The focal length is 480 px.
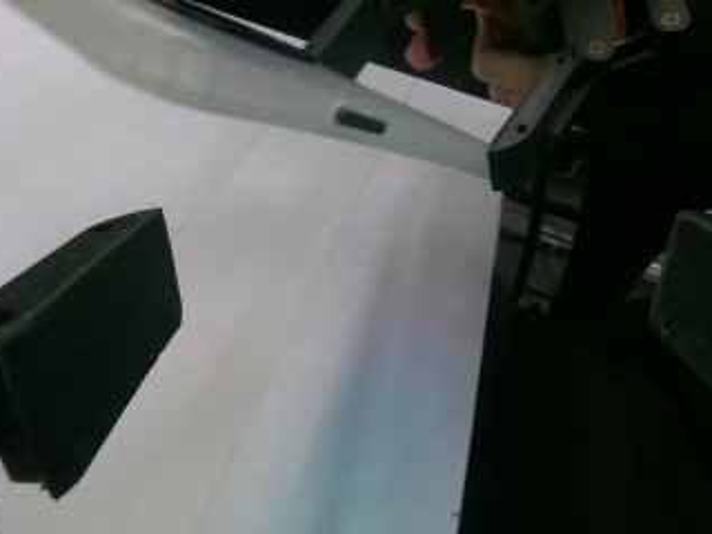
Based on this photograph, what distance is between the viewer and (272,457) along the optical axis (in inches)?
9.01

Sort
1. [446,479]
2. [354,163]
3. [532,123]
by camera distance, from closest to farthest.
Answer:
[532,123] < [446,479] < [354,163]

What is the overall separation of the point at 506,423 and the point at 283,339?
13.6 centimetres

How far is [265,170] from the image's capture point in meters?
0.364

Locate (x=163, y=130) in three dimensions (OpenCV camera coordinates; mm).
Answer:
(-144, -103, 371)

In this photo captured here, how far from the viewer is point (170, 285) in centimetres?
8.7

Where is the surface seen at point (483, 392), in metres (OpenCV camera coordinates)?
(0.077, 0.075, 0.285)

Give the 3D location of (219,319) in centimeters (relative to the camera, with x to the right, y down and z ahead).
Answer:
(-7.5, 2.9, 27.3)

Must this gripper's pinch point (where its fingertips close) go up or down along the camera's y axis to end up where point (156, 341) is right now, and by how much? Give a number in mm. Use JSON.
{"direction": "down", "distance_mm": 17}

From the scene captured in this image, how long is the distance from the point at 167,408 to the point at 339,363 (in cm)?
8.8

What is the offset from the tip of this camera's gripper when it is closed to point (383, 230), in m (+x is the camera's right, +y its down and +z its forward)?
(0.009, -0.022, 0.239)

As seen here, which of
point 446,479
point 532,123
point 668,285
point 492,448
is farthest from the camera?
point 492,448

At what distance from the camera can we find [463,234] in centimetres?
36.2

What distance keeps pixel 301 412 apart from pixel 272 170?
0.630ft

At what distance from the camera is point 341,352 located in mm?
273

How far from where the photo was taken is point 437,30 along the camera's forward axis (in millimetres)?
211

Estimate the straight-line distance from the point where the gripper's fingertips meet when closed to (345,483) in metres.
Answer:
0.161

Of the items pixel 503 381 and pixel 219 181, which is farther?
pixel 219 181

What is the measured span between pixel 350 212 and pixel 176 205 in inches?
4.60

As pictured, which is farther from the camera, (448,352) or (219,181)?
(219,181)

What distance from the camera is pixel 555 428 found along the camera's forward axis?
27.1 cm

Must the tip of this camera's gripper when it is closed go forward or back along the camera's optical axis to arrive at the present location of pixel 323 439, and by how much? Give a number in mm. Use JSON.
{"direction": "forward", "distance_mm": 132}

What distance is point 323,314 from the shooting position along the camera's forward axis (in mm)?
288

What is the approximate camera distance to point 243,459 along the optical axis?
0.226m

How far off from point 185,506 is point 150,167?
22.7 cm

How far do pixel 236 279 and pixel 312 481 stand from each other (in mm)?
126

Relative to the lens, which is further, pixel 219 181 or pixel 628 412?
pixel 219 181
